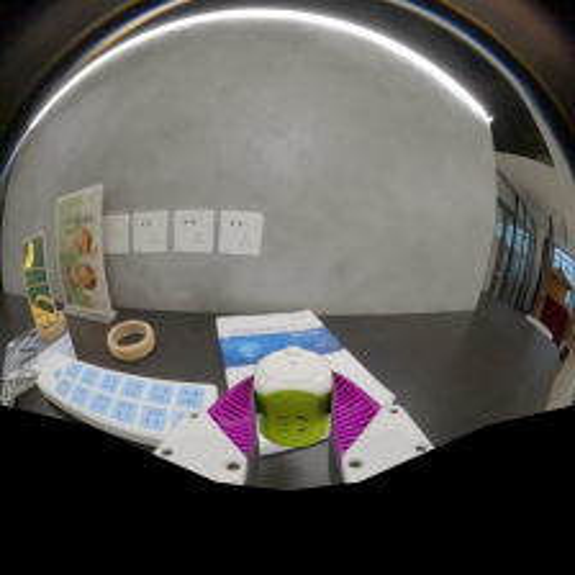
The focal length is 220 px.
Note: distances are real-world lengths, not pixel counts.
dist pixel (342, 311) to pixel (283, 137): 44 centimeters
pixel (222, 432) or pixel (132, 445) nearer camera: pixel (222, 432)
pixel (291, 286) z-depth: 52 centimeters
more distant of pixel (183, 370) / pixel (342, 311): pixel (342, 311)
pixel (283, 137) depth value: 40 centimeters
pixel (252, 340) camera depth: 39 centimeters
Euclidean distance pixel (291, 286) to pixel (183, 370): 30 centimeters
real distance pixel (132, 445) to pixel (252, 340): 28 centimeters
